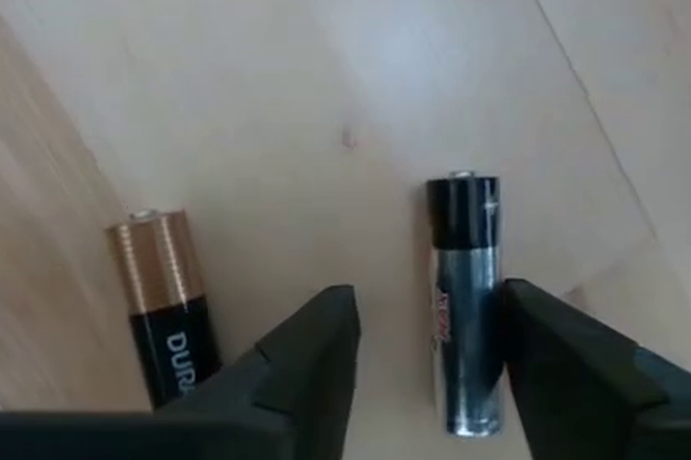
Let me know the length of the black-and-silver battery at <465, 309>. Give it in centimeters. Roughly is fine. 5 cm or so.
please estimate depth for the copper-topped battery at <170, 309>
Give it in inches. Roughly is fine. Close to 3 in.
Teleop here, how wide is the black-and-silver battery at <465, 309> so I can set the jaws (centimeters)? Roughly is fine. 1 cm wide.
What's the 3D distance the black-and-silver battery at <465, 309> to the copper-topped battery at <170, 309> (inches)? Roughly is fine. Roughly 2 in in a straight line.
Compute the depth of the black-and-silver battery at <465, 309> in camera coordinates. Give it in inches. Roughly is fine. 4 in, roughly.
